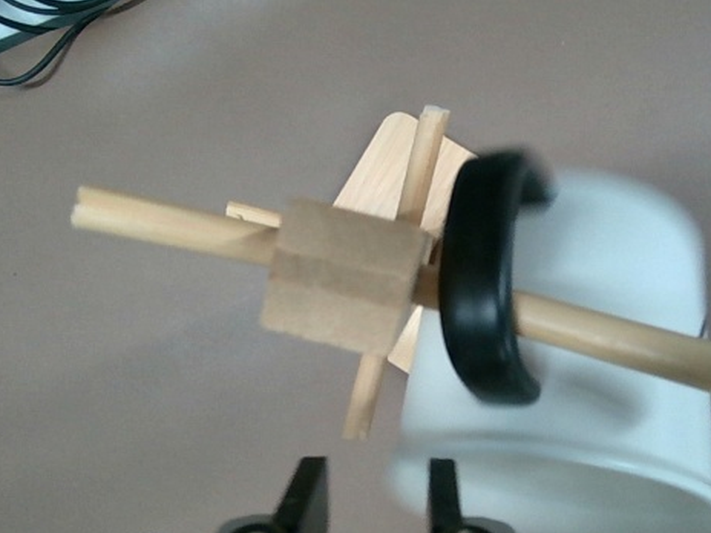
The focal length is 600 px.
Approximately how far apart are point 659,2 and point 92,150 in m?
0.44

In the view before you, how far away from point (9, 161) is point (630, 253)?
504 mm

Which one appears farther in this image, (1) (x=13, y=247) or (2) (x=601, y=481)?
(1) (x=13, y=247)

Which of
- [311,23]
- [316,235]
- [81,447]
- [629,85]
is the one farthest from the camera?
[81,447]

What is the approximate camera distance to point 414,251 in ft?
0.33

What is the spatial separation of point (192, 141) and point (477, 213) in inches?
15.72

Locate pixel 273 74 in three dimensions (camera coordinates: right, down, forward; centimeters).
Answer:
(-6.1, -14.6, 46.5)

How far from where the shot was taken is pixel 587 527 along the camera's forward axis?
19.9 cm

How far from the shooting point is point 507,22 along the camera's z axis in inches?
17.01

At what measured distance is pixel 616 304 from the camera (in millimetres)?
145

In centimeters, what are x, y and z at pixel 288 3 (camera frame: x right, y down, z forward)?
(-4.9, -19.9, 46.2)

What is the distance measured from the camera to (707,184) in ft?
1.34

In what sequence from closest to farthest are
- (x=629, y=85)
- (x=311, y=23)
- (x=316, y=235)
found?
(x=316, y=235) < (x=629, y=85) < (x=311, y=23)

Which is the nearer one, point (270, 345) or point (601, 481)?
point (601, 481)

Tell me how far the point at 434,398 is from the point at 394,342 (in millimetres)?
64

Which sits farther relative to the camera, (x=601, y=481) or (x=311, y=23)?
(x=311, y=23)

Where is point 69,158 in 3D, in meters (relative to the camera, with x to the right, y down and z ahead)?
(-0.226, -0.085, 0.497)

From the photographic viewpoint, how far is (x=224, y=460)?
1.568 feet

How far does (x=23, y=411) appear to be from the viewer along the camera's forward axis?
509 millimetres

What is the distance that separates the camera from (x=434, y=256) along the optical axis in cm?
12.1

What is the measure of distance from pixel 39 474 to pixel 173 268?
0.684 ft

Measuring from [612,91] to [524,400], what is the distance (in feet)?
1.17

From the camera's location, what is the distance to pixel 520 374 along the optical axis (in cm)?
12.4
